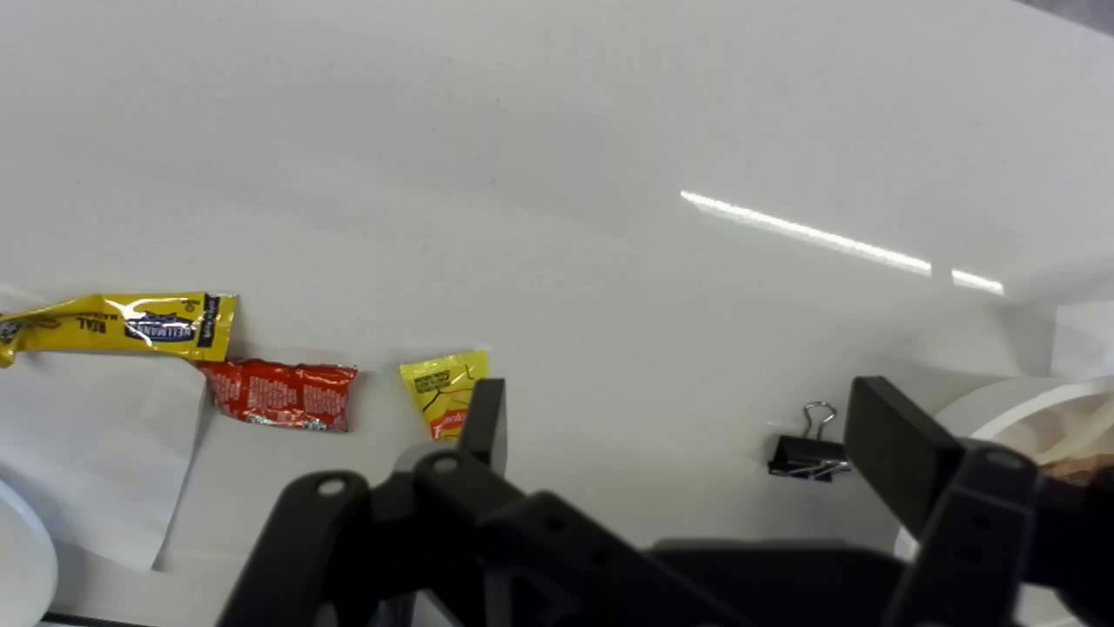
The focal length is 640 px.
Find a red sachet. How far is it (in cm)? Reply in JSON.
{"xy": [282, 394], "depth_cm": 27.6}
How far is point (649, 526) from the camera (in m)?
0.33
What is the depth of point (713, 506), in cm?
32.6
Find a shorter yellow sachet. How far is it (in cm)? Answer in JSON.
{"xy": [442, 388], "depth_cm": 28.5}
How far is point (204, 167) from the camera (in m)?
0.25
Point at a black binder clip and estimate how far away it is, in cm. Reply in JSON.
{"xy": [808, 458], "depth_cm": 30.7}
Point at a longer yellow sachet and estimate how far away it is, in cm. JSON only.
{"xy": [165, 326], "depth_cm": 26.2}
